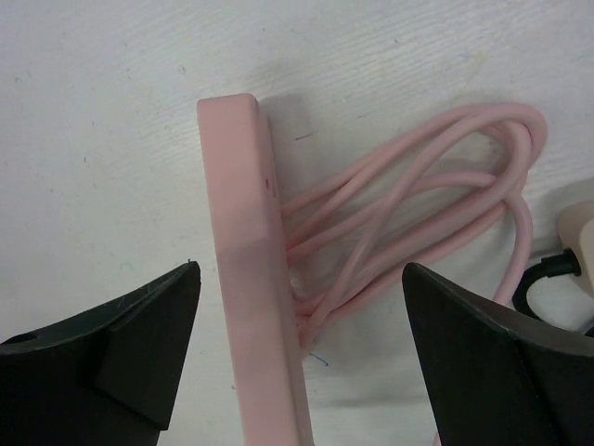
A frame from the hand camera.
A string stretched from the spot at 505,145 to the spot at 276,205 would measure 116 millimetres.
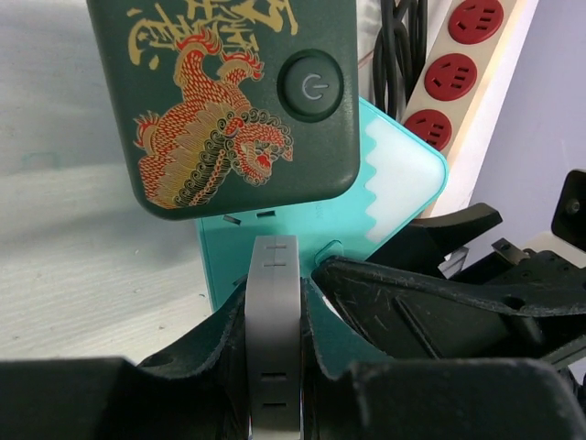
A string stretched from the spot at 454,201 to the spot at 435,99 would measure 284 millimetres.
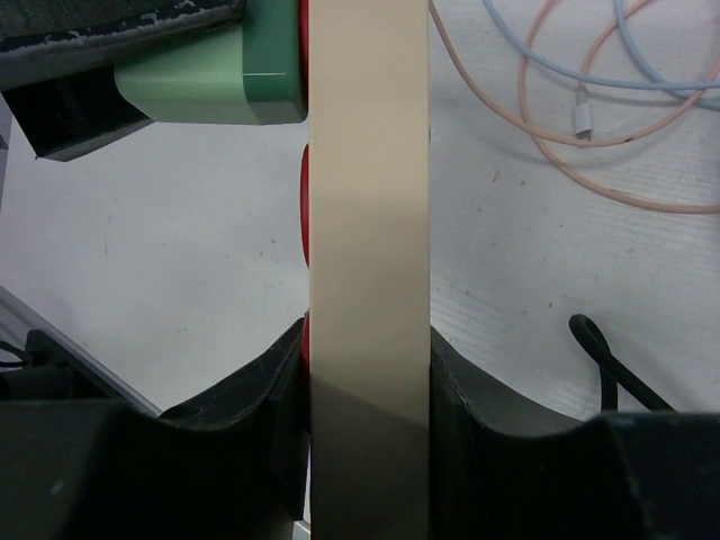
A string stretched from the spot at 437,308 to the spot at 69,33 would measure 218 millimetres.
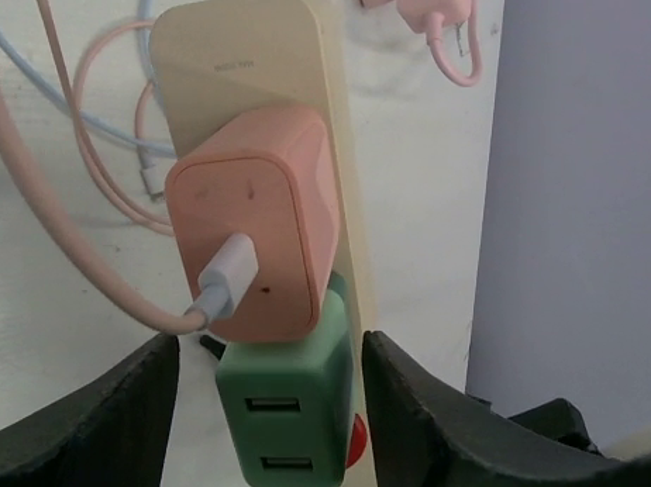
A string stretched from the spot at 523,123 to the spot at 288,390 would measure 590 millimetres.
